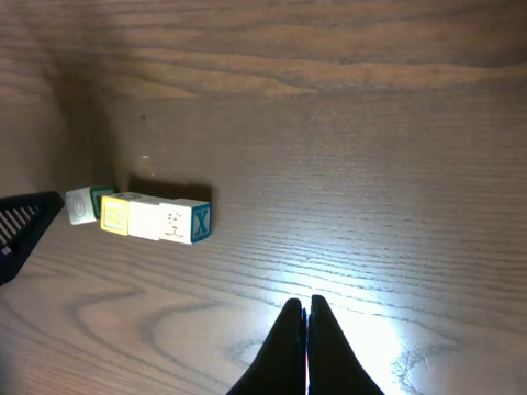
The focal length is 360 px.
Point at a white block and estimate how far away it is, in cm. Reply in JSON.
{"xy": [184, 217], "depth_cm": 28.0}
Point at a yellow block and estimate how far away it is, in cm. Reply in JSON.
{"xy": [116, 206], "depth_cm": 29.9}
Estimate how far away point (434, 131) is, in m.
0.24
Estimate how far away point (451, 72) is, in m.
0.24
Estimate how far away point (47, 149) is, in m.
0.36
